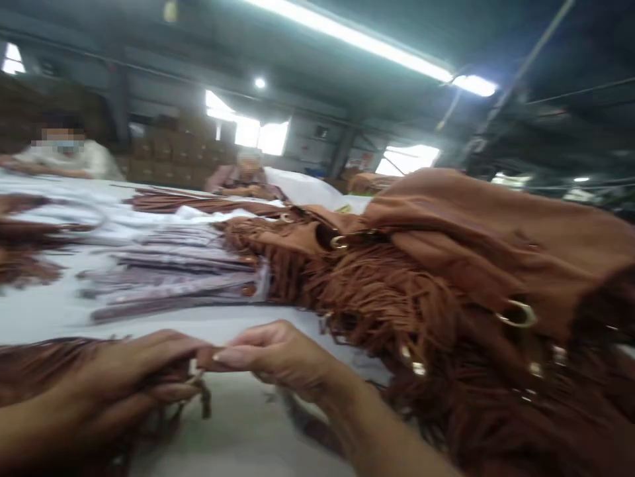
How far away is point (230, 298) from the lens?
37.7cm

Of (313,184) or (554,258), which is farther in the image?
(313,184)

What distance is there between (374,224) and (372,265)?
9.0cm

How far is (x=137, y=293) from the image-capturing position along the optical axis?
31.8 centimetres

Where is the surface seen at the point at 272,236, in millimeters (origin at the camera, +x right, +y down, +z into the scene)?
(-92, -5, 419)

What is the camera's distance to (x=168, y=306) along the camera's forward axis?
33.2cm

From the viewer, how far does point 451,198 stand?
38.6 cm

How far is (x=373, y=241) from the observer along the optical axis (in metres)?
0.41

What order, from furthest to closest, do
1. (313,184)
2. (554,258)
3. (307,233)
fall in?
(313,184), (307,233), (554,258)

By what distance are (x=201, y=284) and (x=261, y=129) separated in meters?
9.56

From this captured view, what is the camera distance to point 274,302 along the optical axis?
1.355 ft

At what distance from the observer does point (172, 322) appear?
30.6 centimetres

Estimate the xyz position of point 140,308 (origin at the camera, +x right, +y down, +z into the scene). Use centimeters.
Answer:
(-29.3, 15.4, 30.8)

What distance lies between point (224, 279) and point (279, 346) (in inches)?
9.87

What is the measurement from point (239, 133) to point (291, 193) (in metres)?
8.52

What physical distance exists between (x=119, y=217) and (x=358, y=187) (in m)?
1.37

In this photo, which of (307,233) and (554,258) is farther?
(307,233)

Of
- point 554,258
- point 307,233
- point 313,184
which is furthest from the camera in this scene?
point 313,184

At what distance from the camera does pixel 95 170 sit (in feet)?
3.64

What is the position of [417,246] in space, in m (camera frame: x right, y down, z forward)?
(0.147, 0.015, 0.343)

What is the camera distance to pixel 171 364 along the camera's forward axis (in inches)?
6.23

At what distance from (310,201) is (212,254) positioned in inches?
25.03
